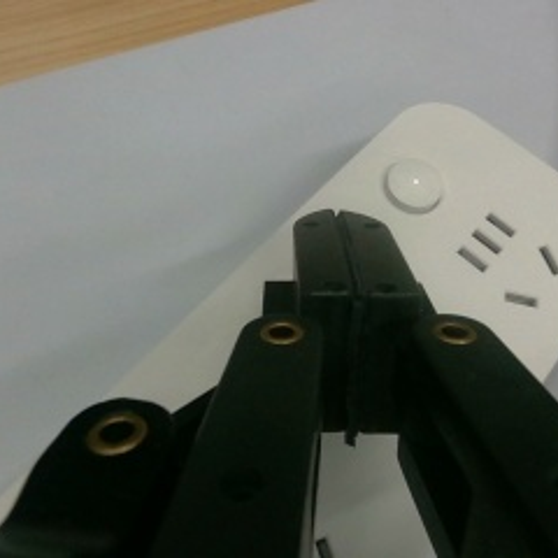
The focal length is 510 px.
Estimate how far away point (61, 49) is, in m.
0.201
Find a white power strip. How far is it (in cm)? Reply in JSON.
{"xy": [508, 238], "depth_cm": 12.6}
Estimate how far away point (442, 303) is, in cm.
11.8
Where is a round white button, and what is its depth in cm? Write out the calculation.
Position in the image: (415, 182)
Opposite edges: (387, 187), (442, 187)
Apparent span = 442 - 387 = 55 px
Real span ≈ 1.5 cm
Depth = focal length · real span / apparent span = 510 · 1.5 / 55 = 13.9 cm
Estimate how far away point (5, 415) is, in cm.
12.9
